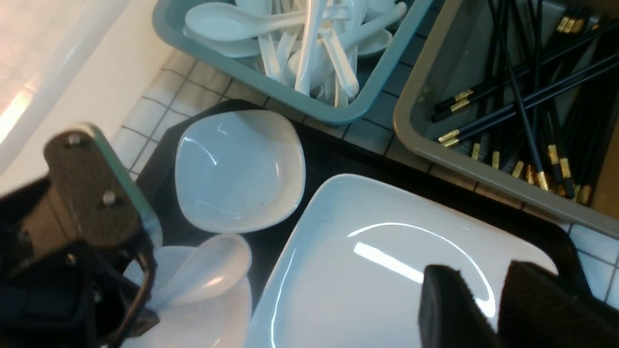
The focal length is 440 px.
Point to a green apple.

The camera can't see the green apple from here.

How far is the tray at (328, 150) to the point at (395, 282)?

The distance separating the tray at (328, 150) and the point at (395, 282) is roughly 147 mm.

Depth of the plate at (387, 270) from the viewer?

The camera sees the plate at (387, 270) at a depth of 409 mm.

